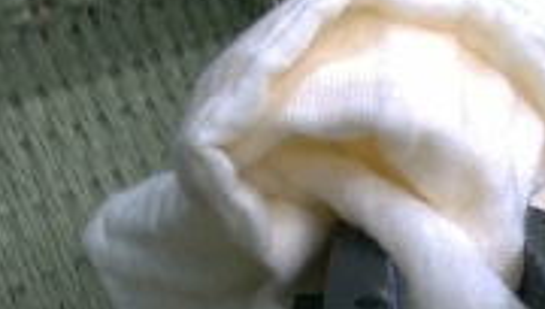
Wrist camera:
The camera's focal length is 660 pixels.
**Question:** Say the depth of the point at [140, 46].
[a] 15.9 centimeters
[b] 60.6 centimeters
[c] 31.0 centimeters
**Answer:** c

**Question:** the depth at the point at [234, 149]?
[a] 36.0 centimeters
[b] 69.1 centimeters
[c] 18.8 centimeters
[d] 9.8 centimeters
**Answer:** d

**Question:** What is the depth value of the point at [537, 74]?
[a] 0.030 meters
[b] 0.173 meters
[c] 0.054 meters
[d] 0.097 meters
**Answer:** d

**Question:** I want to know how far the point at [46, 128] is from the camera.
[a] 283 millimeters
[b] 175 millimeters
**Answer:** a

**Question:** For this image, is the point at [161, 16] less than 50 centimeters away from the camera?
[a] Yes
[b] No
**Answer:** a

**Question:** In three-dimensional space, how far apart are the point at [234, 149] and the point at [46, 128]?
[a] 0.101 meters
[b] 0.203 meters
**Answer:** b

